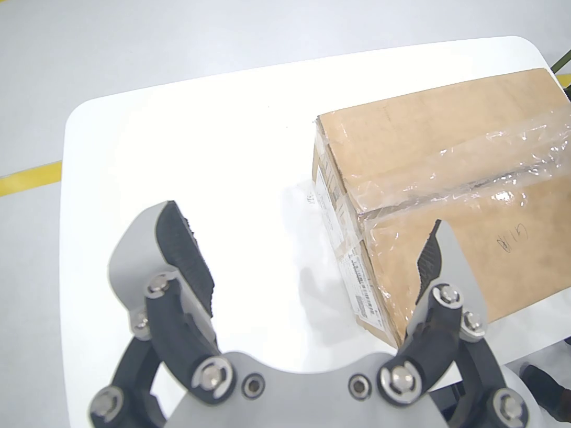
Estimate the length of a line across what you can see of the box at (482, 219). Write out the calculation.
True span ≈ 24.5 cm
Edge pixels: (446, 86), (508, 314)
Apparent span = √((508 − 446)² + (314 − 86)²) = 236 px
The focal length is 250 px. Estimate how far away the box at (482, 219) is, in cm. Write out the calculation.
Depth = focal length × true span ÷ apparent span = 250 × 24.5 ÷ 236 = 26.0 cm
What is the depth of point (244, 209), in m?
0.400
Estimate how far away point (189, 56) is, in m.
1.224
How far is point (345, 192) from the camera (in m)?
0.244
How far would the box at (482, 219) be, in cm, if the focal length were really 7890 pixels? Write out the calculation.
Depth = focal length × true span ÷ apparent span = 7890 × 24.5 ÷ 236 = 819.1 cm
